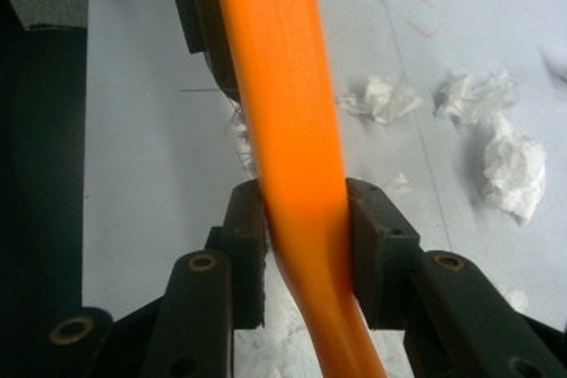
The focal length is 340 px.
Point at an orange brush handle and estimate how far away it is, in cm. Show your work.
Position in the image: (274, 33)
Edge pixels: (263, 196), (343, 179)
Size in the image = sqrt((343 - 263)^2 + (196 - 179)^2) = 82 px
Physical size: about 2.1 cm
Depth = focal length * physical size / size in the image = 340 * 2.1 / 82 = 8.7 cm
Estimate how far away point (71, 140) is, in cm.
24.6
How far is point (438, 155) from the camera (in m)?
0.206
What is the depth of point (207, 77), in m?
0.212
